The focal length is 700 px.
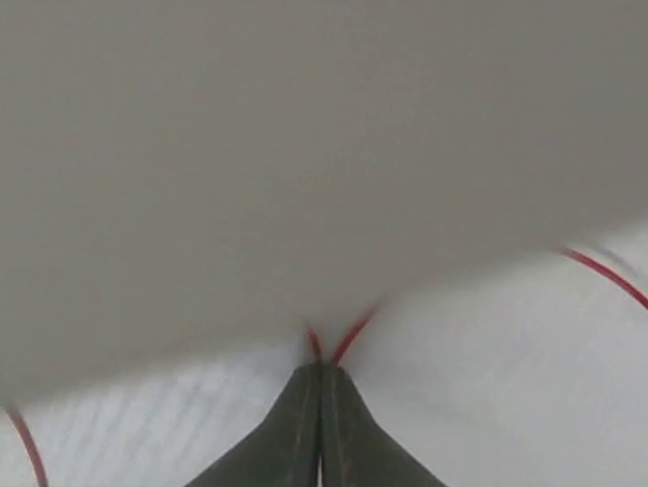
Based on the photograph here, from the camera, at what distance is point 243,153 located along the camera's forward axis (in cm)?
12.7

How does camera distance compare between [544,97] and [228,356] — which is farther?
[228,356]

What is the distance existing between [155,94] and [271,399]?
71 mm

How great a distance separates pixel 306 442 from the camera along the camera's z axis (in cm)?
9.7

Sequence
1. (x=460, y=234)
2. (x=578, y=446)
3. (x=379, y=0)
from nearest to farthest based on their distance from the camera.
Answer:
1. (x=379, y=0)
2. (x=460, y=234)
3. (x=578, y=446)

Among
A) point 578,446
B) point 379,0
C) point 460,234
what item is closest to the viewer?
point 379,0

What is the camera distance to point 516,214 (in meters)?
0.135

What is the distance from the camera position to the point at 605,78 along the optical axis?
0.123 meters

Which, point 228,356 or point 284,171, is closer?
point 284,171

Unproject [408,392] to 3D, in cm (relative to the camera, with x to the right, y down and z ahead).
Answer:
(1.9, 3.4, 15.6)

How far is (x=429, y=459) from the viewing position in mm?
167

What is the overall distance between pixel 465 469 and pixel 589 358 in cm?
4.2

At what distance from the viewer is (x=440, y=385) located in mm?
156

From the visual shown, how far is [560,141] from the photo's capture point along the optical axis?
5.07 inches

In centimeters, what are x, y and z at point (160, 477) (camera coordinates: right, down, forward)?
(-4.0, 5.7, 16.6)

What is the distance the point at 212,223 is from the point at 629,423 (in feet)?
0.360

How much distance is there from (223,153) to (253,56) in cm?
1.8

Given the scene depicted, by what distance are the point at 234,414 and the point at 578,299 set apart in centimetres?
7.9

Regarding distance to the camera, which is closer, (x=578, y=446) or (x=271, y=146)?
(x=271, y=146)

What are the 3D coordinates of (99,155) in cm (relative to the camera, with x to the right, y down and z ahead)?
(-4.0, -1.6, 12.6)

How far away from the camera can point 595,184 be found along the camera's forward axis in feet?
0.437

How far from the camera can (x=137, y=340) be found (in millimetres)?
146

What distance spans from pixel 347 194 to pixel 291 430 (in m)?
0.049
